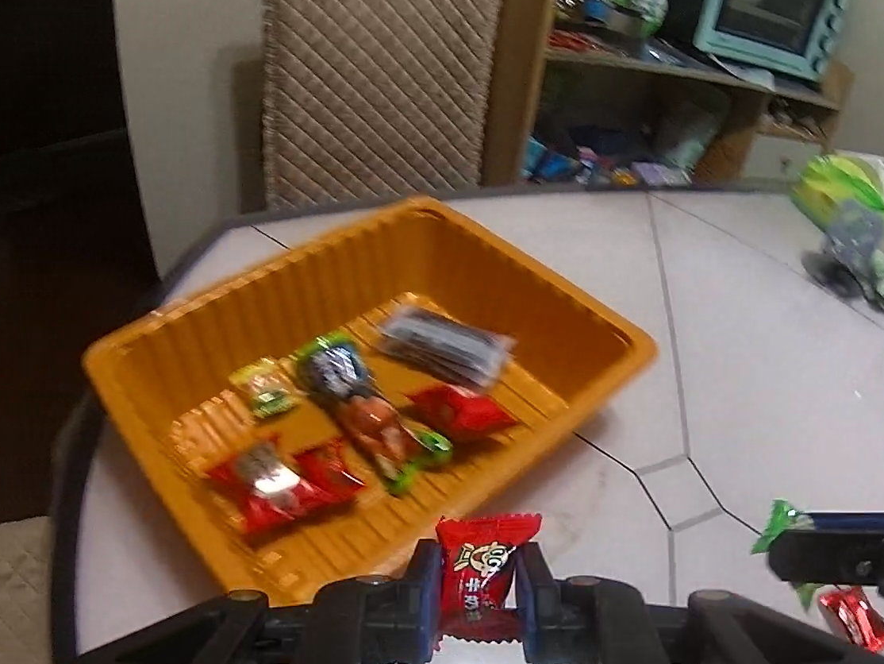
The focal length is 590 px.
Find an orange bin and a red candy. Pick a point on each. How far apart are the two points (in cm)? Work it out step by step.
Orange bin: at (159, 375), depth ≈ 32.0 cm
Red candy: at (463, 414), depth ≈ 33.4 cm
Difference across the image ≈ 18.5 cm
Depth difference = 33.4 − 32.0 = 1.4 cm
Straight-line distance = √(difference across the image² + depth difference²) = √(18.5² + 1.4²) = 18.6 cm
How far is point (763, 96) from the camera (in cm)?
109.6
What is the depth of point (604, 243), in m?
0.55
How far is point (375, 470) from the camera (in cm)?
34.1
